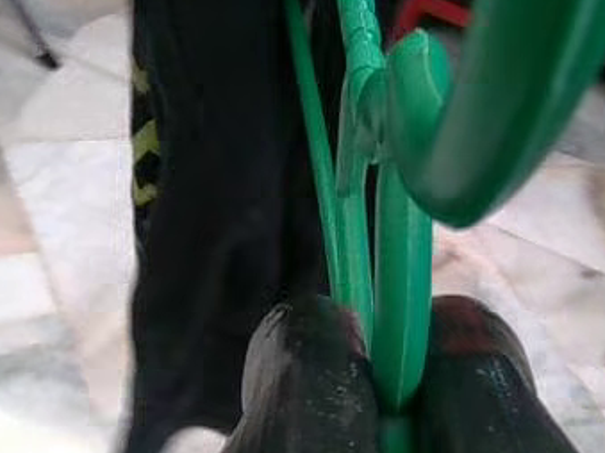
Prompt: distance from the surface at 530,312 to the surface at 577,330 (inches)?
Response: 3.0

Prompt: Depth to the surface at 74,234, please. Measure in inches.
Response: 41.8

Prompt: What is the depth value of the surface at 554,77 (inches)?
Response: 2.2

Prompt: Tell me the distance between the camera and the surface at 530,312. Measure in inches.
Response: 43.7

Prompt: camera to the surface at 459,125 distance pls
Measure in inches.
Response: 2.5

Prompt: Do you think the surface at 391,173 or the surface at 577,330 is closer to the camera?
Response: surface at 391,173

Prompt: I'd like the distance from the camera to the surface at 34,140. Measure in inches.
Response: 46.3

